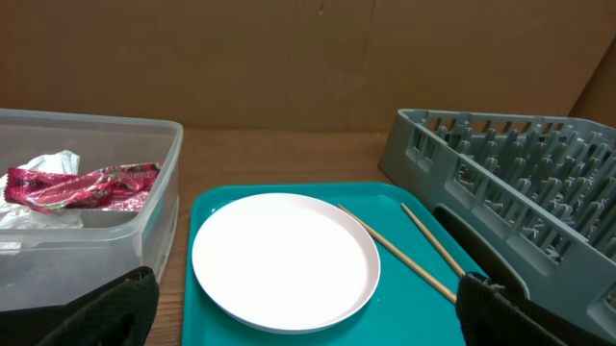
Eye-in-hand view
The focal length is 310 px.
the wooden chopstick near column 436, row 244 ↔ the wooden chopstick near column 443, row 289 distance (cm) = 7.3
